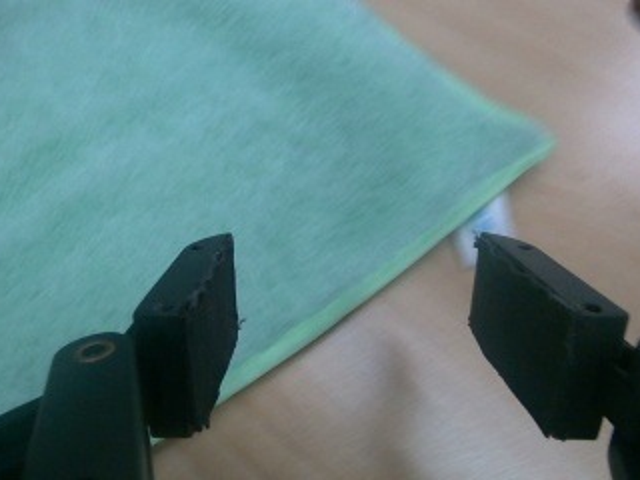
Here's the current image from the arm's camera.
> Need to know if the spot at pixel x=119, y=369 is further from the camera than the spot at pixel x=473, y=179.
No
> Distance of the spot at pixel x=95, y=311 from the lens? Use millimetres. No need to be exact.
147 millimeters
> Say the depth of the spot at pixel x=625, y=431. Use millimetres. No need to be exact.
66 millimeters
